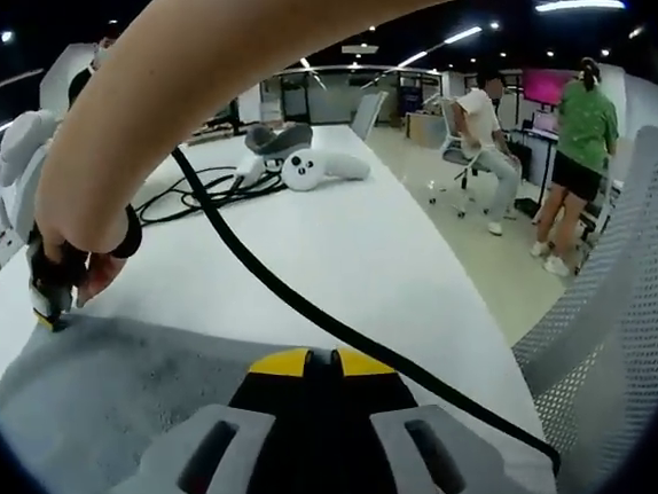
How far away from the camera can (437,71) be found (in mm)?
5013

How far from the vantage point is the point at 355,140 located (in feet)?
2.575

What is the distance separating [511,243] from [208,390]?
2.285 metres

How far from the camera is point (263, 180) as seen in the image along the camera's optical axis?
0.372 m

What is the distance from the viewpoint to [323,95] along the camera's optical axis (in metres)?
5.492

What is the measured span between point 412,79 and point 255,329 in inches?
287.91

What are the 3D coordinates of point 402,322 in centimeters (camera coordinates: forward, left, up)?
(14.5, -4.7, -4.8)

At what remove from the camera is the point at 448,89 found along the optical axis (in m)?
5.193

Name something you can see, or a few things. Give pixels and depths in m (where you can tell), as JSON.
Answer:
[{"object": "white table", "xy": [352, 248], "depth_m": 0.219}, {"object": "bare forearm", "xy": [295, 41]}]

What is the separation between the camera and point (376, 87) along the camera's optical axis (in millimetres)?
5468

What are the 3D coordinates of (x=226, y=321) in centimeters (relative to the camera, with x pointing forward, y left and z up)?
(15.1, 7.0, -5.1)

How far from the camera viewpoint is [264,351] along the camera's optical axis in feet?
0.430

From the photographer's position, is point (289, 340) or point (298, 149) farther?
point (298, 149)

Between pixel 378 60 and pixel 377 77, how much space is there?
1.813ft

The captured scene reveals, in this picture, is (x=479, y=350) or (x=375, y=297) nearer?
(x=479, y=350)

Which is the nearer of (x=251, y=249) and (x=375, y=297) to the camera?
(x=375, y=297)

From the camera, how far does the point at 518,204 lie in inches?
87.08

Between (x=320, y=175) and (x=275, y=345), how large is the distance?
0.878ft
